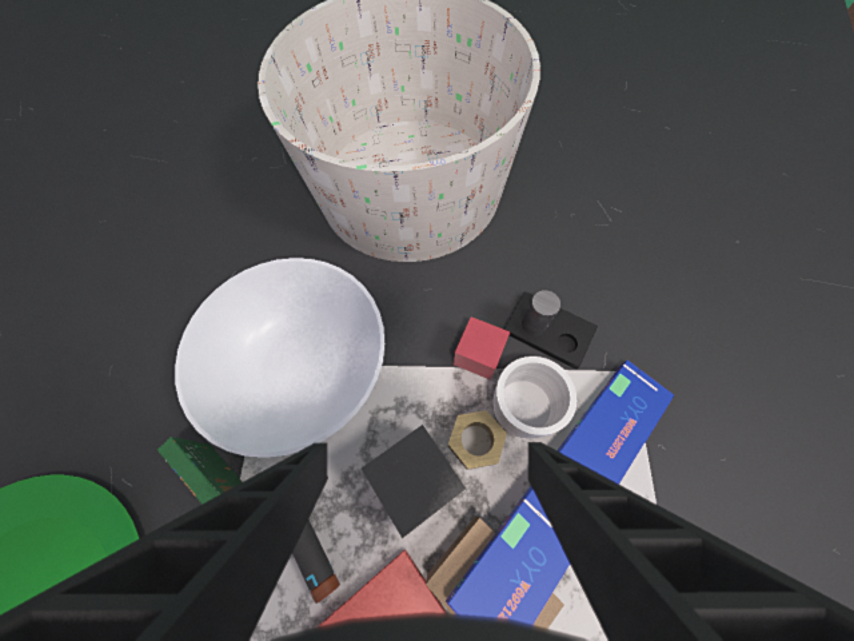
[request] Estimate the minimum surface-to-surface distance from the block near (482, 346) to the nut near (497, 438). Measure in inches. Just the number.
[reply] 1.2
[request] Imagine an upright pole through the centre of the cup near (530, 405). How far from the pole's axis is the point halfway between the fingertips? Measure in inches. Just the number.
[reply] 3.5
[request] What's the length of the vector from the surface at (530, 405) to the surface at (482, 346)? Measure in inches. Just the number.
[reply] 2.5
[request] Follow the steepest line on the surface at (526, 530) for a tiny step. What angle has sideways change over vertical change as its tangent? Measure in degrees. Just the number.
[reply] 79
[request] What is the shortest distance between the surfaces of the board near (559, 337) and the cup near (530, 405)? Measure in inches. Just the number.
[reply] 1.0
